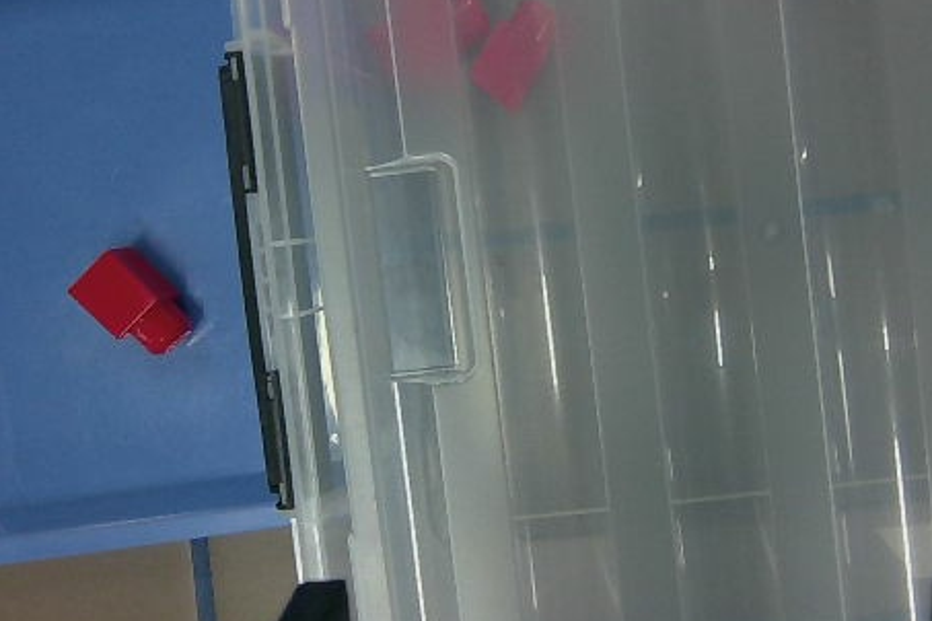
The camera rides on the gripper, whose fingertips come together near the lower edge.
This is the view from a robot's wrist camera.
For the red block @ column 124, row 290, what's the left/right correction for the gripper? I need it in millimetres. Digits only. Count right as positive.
-240

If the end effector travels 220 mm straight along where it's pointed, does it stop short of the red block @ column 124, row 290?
Yes.

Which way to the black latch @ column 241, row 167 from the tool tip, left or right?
left

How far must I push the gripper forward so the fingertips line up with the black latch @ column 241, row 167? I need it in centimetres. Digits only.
18.9

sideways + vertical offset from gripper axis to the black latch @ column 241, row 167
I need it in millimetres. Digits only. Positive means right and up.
-128, 68

